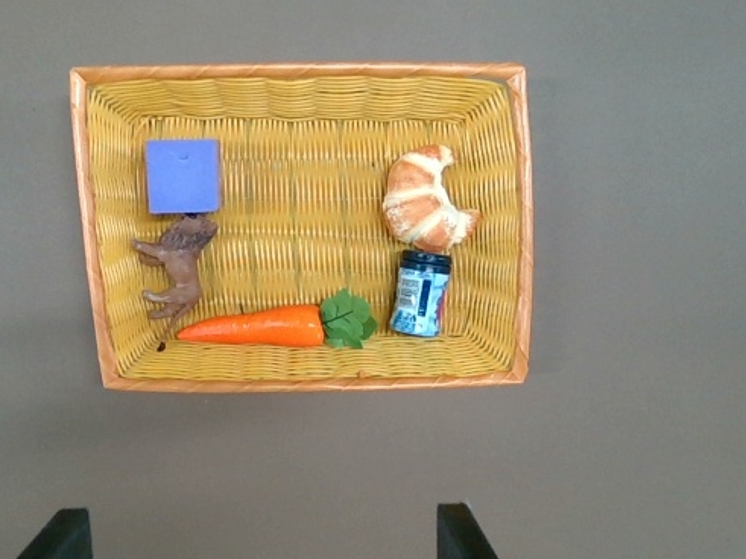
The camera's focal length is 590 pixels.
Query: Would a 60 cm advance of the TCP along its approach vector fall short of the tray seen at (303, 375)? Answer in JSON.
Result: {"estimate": false}
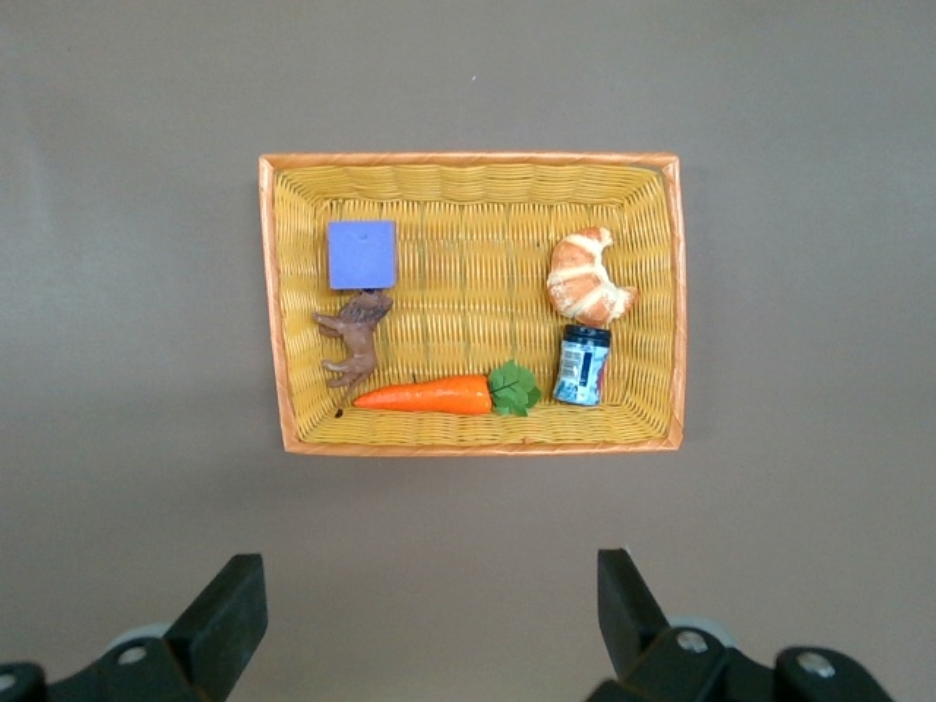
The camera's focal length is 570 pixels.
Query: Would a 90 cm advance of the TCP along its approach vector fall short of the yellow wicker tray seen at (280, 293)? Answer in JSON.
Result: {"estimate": false}
